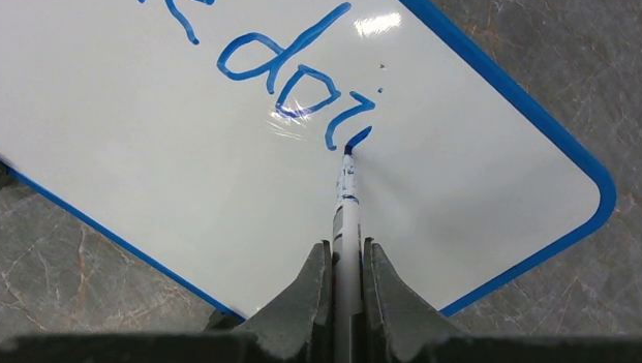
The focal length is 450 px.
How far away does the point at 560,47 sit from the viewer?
0.334 metres

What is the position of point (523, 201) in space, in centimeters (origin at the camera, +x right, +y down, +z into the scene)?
(8.3, 0.8, 17.7)

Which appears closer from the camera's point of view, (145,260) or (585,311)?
(145,260)

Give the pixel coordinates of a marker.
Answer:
(344, 202)

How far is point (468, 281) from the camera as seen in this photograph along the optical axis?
0.209m

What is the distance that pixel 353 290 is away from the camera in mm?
111

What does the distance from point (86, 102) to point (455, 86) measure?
16.7cm

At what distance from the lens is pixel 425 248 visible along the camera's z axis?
20.5 cm

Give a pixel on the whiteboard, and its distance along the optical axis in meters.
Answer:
(126,149), 0.226 meters

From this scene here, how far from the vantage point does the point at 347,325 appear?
0.099 m

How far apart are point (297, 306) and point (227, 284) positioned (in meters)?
0.186

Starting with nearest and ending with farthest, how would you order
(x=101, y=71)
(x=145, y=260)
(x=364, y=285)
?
(x=364, y=285) → (x=101, y=71) → (x=145, y=260)

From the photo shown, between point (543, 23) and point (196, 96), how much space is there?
27.3cm

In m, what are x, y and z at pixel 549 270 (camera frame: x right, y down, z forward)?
(0.183, 0.071, 0.340)

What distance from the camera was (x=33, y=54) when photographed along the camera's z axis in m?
0.210

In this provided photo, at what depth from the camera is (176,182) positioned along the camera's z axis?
0.752 ft

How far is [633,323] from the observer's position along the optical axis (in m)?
0.354

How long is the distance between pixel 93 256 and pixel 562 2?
380 mm

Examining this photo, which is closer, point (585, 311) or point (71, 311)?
point (71, 311)
